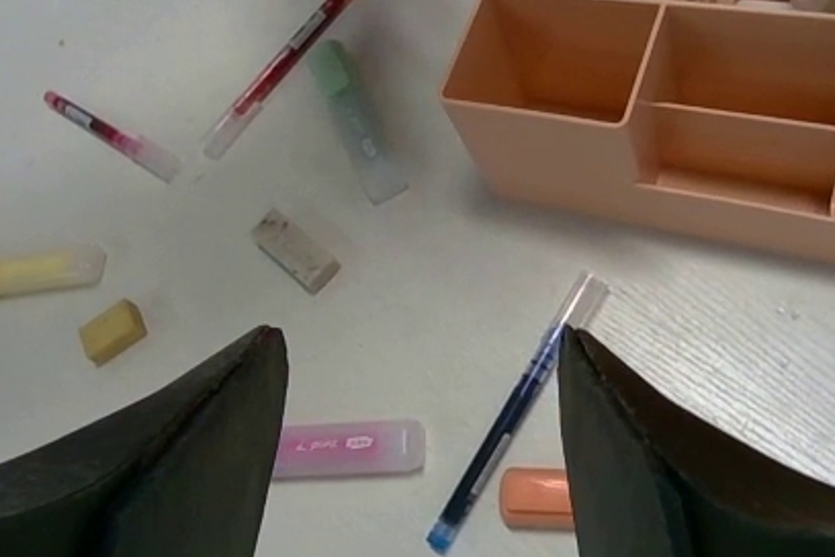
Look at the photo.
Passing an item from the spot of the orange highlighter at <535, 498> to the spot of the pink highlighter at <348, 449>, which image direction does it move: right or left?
Left
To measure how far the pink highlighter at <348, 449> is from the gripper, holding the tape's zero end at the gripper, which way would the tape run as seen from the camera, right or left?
Left
